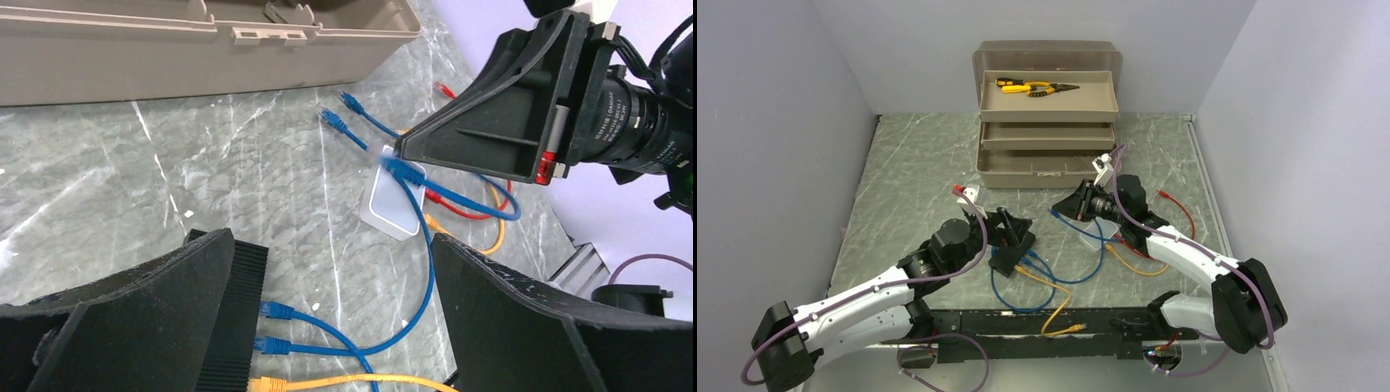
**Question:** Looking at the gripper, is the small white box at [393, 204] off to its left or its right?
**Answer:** Right

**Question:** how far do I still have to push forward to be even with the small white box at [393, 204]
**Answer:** About 16.9 cm

